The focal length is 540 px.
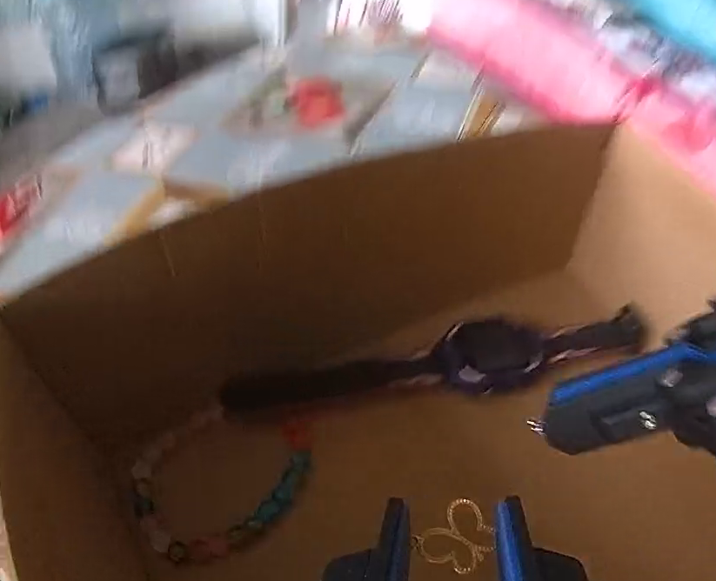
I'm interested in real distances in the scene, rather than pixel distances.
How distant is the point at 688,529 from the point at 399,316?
186 millimetres

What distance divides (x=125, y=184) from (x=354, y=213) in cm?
26.4

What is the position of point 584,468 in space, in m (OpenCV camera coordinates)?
(0.109, 0.085, 0.232)

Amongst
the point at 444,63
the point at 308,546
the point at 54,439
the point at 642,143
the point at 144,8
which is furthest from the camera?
the point at 144,8

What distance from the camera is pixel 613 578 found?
19.2cm

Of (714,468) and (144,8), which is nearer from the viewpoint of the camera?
(714,468)

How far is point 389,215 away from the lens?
0.231m

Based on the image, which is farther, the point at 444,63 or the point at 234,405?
the point at 444,63

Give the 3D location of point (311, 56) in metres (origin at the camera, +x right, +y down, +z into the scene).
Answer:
(-0.060, -0.263, 0.562)

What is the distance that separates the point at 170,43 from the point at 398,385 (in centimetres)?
165.1

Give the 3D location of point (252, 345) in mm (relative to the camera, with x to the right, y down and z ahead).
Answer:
(-49, 24, 241)

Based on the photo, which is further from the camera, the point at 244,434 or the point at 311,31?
the point at 311,31

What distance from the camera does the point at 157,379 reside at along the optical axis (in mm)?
223

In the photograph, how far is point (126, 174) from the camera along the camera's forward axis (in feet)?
1.342

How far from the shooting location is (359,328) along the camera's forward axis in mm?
268

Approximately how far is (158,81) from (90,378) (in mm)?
1598

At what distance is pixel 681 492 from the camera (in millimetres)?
219

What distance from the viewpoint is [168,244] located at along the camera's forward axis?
0.189 m

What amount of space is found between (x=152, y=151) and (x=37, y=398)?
308 millimetres

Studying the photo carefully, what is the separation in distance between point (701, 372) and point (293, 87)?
1.582 ft

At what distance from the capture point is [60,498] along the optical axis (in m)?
0.153

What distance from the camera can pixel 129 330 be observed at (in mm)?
201

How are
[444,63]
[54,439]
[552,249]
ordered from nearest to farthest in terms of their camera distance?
[54,439] → [552,249] → [444,63]
